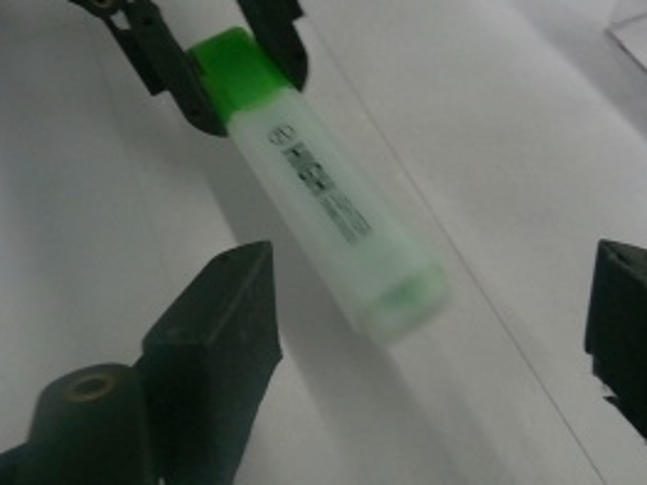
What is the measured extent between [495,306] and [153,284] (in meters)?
0.114

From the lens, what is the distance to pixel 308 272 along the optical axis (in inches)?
7.19

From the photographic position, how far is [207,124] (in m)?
0.162

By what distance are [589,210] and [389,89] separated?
93mm

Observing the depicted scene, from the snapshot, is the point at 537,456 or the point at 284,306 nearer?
the point at 537,456

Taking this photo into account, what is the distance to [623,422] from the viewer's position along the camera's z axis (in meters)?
0.148

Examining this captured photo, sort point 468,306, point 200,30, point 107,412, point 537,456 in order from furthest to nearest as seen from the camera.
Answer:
1. point 200,30
2. point 468,306
3. point 537,456
4. point 107,412

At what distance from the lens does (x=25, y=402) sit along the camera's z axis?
6.70 inches

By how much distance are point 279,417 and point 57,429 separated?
0.103 m

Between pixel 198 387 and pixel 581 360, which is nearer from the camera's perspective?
pixel 198 387

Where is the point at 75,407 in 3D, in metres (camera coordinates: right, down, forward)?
(-0.029, 0.019, 0.066)

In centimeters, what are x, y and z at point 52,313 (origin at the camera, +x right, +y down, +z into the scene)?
(-8.7, 2.3, 18.4)

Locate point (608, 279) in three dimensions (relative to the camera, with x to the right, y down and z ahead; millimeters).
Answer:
(49, 6, 86)

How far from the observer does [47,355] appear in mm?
177

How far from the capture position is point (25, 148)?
0.221 metres

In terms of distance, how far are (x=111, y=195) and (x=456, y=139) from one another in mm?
131

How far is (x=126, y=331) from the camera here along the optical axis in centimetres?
17.8

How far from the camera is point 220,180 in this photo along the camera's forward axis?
205 millimetres

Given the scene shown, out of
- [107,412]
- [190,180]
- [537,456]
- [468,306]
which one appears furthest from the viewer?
[190,180]

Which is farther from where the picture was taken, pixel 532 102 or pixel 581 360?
pixel 532 102

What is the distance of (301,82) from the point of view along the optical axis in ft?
0.545

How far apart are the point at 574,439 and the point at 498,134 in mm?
115

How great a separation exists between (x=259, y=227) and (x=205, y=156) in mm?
40
